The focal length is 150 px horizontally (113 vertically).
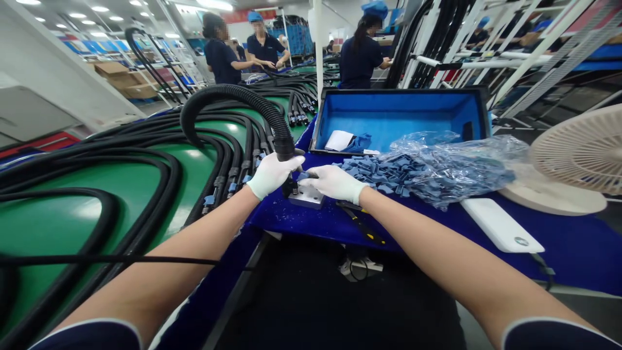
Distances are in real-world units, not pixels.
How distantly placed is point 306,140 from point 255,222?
1.857ft

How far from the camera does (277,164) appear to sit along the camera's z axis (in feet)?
1.061

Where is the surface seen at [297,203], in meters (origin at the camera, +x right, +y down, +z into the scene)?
(-0.049, 0.107, 0.425)

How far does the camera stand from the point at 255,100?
28.0cm

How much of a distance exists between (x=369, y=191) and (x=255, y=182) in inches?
8.84

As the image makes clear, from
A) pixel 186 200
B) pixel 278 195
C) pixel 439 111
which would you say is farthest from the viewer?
pixel 439 111

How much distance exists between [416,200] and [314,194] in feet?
0.947

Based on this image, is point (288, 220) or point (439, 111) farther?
point (439, 111)

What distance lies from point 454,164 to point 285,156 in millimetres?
425

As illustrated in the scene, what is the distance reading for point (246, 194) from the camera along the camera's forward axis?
0.300 metres

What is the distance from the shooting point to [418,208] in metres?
0.425

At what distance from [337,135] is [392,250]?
65.3 cm

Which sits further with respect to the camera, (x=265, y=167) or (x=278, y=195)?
(x=278, y=195)

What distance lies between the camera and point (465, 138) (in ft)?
2.075

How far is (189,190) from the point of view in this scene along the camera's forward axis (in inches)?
23.74

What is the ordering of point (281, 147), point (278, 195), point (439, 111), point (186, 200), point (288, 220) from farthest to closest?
point (439, 111), point (186, 200), point (278, 195), point (288, 220), point (281, 147)

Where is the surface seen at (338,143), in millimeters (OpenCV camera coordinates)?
(113, -203, 758)

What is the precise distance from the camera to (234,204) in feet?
0.920

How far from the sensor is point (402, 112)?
2.514ft

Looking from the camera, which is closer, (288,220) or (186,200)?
(288,220)

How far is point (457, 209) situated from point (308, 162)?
45.5 cm

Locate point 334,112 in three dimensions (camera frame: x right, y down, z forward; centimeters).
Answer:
(10.3, -44.0, 81.6)

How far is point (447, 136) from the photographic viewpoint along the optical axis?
2.231ft
